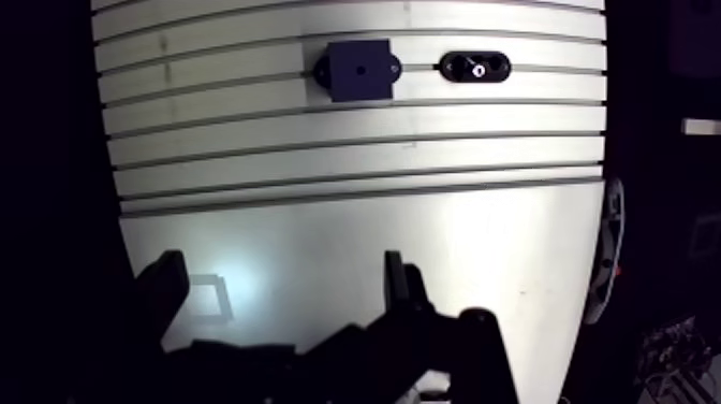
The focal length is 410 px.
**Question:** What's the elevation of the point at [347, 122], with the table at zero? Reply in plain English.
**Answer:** Its height is 0 millimetres.

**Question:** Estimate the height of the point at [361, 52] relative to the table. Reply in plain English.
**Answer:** Its height is 71 millimetres.

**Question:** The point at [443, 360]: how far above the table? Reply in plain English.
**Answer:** It's 470 millimetres up.

